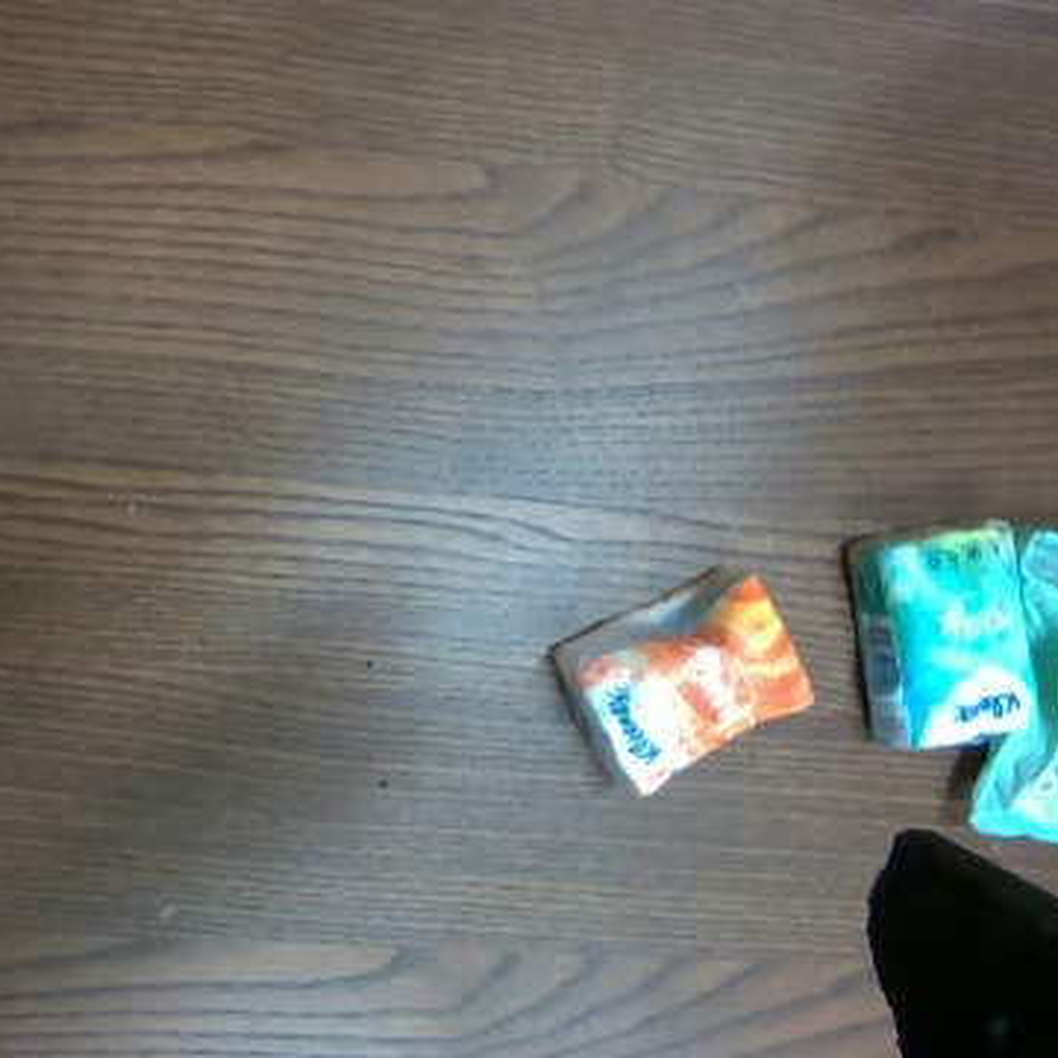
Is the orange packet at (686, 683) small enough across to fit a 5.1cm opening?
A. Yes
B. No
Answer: B
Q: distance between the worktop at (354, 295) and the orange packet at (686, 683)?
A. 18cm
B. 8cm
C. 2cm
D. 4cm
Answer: A
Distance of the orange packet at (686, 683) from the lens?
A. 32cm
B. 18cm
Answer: A
